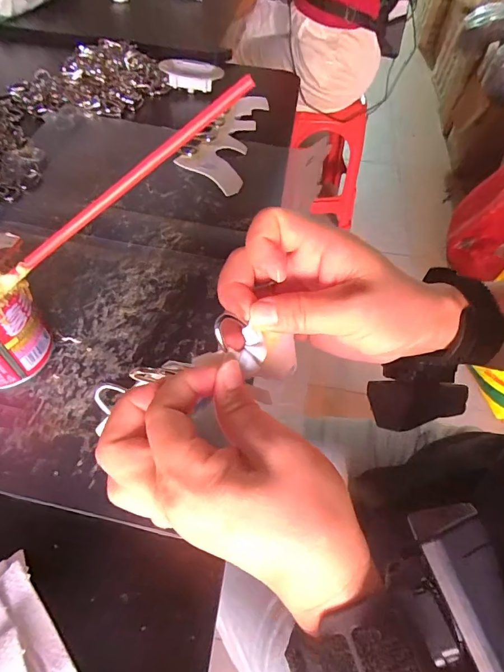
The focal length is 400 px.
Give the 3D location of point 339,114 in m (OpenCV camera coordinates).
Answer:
(0.269, -0.684, 1.239)

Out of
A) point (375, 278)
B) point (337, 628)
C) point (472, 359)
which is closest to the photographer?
point (337, 628)

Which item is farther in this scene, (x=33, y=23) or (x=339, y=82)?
(x=339, y=82)

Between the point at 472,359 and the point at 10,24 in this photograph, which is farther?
the point at 10,24

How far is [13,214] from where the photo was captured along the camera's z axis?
1.286ft

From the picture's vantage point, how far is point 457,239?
147.0cm

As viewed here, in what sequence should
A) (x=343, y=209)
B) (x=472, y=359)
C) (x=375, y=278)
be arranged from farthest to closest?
(x=343, y=209) > (x=472, y=359) > (x=375, y=278)

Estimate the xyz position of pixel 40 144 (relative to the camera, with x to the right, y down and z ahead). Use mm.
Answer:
(-240, -216, 454)

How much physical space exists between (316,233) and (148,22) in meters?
0.955

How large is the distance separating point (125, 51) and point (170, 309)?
16.86 inches

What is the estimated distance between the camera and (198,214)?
1.320ft

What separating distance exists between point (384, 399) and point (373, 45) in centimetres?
123.9

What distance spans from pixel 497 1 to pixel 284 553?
2777mm

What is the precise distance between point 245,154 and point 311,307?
35.2 cm

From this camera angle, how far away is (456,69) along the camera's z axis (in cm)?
206.3

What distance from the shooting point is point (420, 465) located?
31.4 centimetres

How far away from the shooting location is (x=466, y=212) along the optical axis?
1.442 meters

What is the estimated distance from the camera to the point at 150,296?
0.340 metres

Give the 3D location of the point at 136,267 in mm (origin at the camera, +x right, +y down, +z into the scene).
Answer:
(-102, -61, 356)

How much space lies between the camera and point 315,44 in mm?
1053

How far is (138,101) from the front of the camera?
532mm

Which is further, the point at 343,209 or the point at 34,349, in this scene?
the point at 343,209

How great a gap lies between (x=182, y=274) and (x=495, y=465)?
0.927 ft
